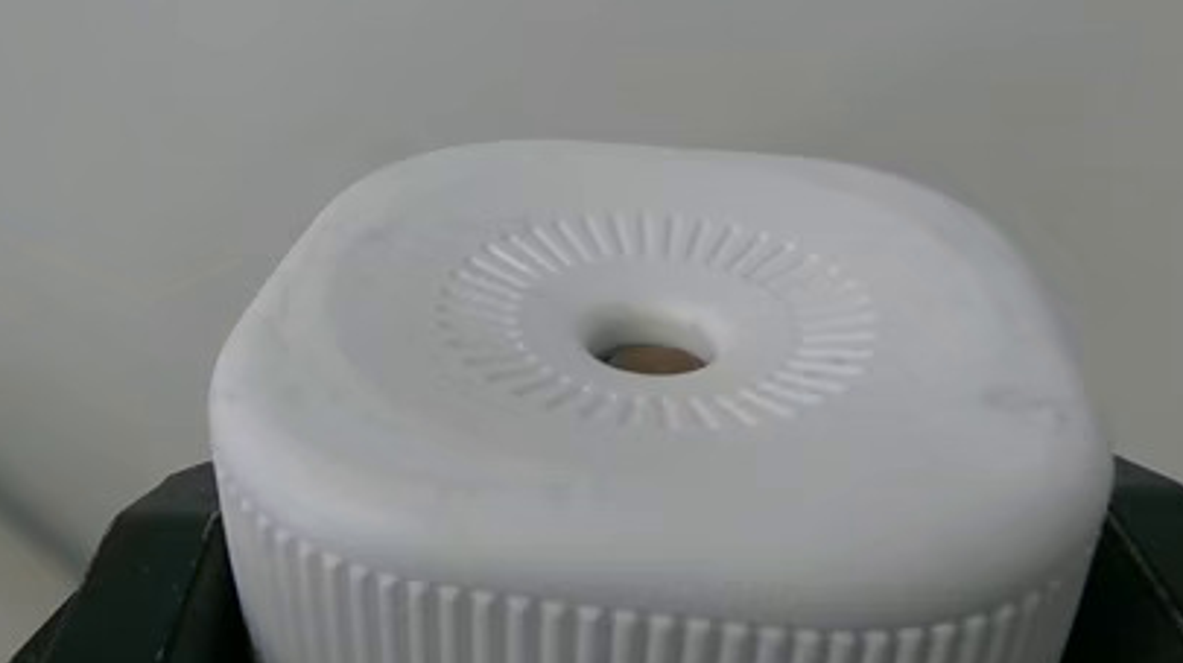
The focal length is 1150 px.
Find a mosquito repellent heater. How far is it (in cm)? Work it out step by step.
Pixel: (661, 486)
Edge pixels: (232, 553), (1071, 615)
Span in pixels = √((1071 - 232)² + (615 - 553)²) = 841 px
True span ≈ 4.9 cm
Depth = focal length · true span / span in pixels = 1150 · 4.9 / 841 = 6.7 cm
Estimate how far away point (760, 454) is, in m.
0.065
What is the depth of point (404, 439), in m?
0.065
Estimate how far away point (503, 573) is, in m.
0.060
